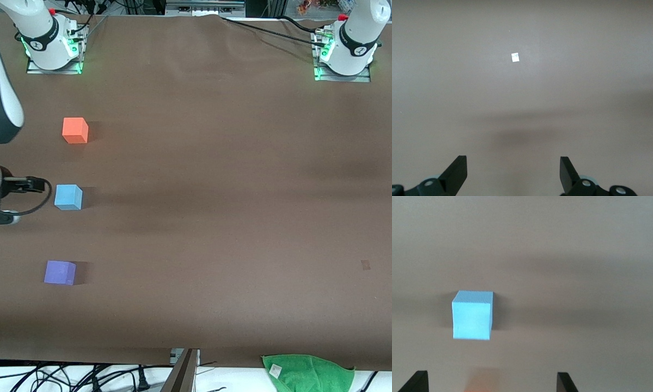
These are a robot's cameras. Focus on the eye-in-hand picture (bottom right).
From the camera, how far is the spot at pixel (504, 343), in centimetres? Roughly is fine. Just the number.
42
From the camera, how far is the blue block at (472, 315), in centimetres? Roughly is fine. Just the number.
33
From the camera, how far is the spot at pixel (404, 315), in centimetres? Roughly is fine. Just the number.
39
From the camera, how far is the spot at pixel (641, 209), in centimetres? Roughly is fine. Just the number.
36
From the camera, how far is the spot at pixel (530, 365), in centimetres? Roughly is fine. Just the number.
44
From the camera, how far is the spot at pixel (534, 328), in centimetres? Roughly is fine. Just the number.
41
